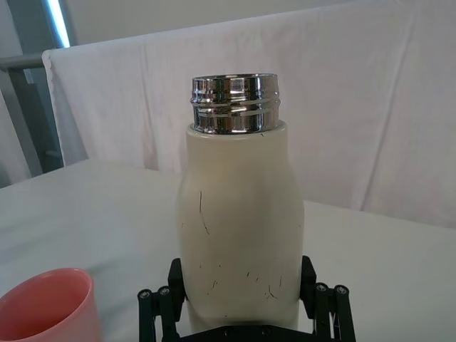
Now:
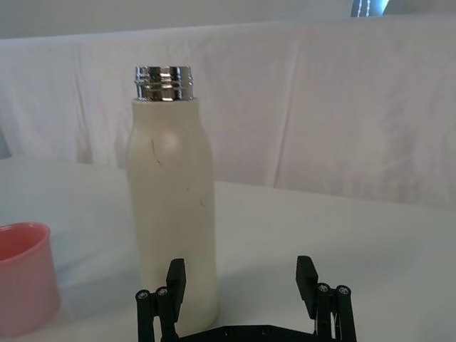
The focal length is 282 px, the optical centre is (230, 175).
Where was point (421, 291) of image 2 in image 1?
out of view
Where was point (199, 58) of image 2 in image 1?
[274, 51]
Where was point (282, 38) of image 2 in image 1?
[386, 17]
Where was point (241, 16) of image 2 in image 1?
out of view
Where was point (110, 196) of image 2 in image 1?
[171, 211]
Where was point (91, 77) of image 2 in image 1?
[157, 78]
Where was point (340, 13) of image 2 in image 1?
out of view
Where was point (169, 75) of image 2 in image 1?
[243, 91]
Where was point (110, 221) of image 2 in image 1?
[168, 246]
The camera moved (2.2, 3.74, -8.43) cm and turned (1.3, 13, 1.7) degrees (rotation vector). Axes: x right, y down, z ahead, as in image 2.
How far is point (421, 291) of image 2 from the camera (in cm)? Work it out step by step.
In image 1: out of view, so can't triangulate
Estimated depth ≈ 29.6 cm
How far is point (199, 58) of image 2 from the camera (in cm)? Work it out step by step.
In image 1: (274, 51)
Lens distortion: small
Corrected for the turn = (274, 51) rotated by (-1.3, -13, -1.7) degrees = (206, 59)
Shift in x = 206 - 199 = 7 px, too small to triangulate
Estimated depth ≈ 57.9 cm
